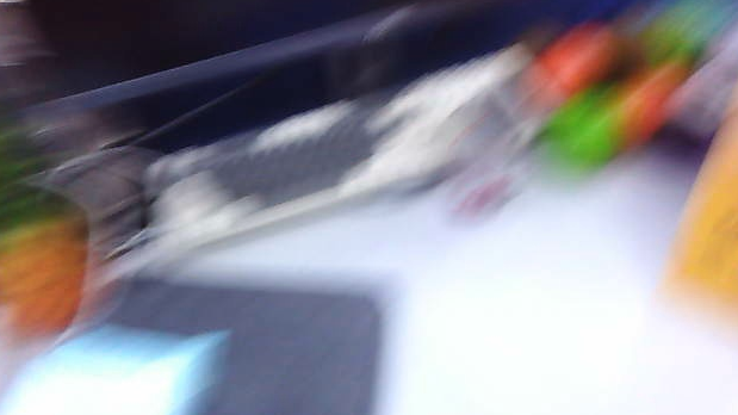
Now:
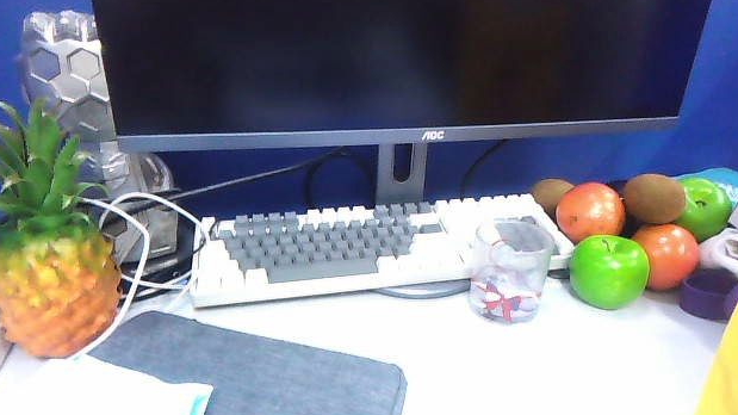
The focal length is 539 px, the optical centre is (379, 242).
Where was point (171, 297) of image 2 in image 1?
[145, 249]
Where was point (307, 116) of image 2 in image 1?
[234, 38]
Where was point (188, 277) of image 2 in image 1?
[155, 225]
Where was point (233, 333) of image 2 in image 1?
[212, 281]
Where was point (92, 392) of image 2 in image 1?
[87, 378]
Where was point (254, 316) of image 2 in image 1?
[231, 255]
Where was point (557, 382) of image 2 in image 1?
[531, 270]
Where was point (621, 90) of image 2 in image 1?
out of view
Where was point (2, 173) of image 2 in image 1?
out of view
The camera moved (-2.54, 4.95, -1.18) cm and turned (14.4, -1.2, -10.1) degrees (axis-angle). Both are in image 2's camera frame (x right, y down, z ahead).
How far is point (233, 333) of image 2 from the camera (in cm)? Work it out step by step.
Same point in image 1: (212, 281)
Lens distortion: small
With the camera's turn undone = (212, 281) rotated by (-14.4, 1.2, 10.1) degrees = (201, 390)
Parallax in y = 390 − 333 = 57 px
Pixels from centre = 390 − 242 = 148 px
Depth = (focal length × move down − pixels from centre × move ahead) ÷ parallax = (539 × 4.95 − 148 × (-1.18)) ÷ 57 = (2668.05 − (-174.64)) ÷ 57 = 2842.69 ÷ 57 = 49.9 cm
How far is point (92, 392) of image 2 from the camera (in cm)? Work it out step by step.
Same point in image 1: (87, 378)
Lens distortion: small
With the camera's turn undone = (87, 378) rotated by (-14.4, 1.2, 10.1) degrees = (43, 472)
Parallax in y = 472 − 392 = 80 px
Pixels from centre = 472 − 242 = 230 px
Depth = (focal length × move down − pixels from centre × move ahead) ÷ parallax = (539 × 4.95 − 230 × (-1.18)) ÷ 80 = (2668.05 − (-271.4)) ÷ 80 = 2939.45 ÷ 80 = 36.7 cm
